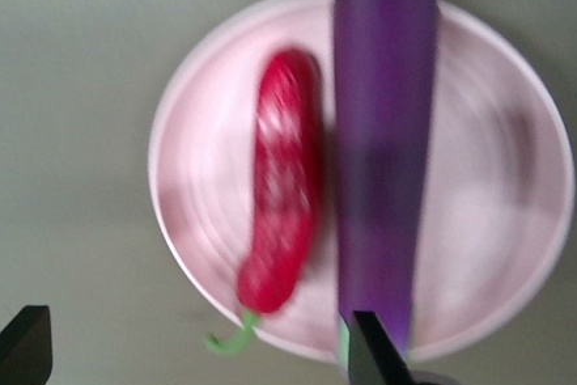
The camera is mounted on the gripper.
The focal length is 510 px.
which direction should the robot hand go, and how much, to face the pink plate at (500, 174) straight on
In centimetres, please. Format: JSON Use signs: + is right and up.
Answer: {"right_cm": 13.7, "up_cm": 4.3}
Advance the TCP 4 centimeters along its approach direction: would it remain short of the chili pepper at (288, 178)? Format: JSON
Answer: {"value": true}
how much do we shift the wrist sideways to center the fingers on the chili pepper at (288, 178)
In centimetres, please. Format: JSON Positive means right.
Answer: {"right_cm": 3.6}
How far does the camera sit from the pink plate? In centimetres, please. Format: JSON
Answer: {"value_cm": 23.9}
